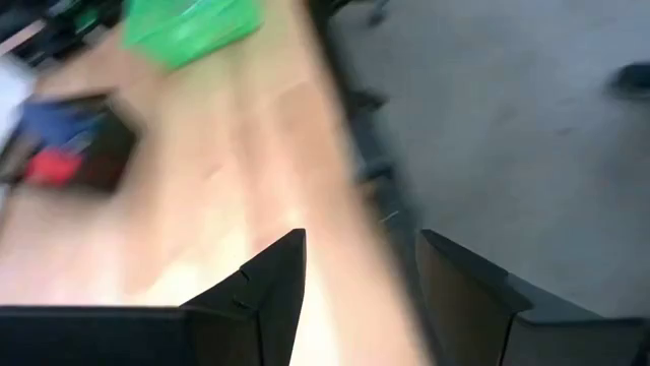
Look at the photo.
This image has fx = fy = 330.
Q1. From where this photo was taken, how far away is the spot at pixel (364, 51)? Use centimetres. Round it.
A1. 147 centimetres.

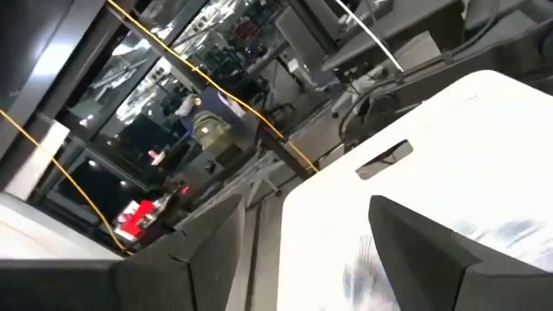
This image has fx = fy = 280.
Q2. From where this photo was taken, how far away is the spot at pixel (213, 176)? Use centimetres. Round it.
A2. 187 centimetres.

